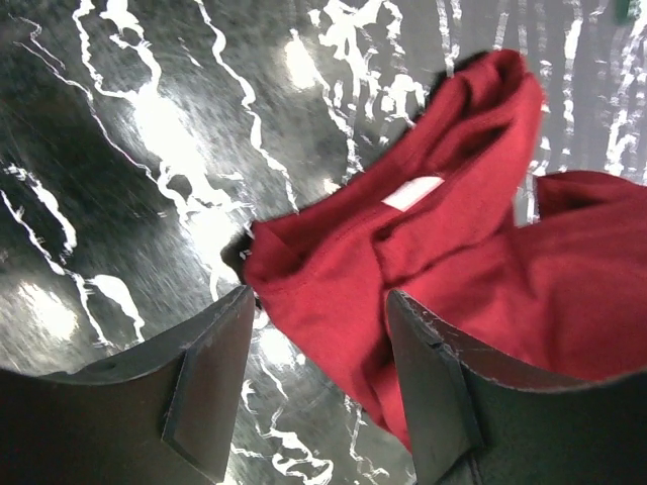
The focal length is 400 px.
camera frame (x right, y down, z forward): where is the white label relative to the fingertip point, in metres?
(0.052, -0.050, 0.078)
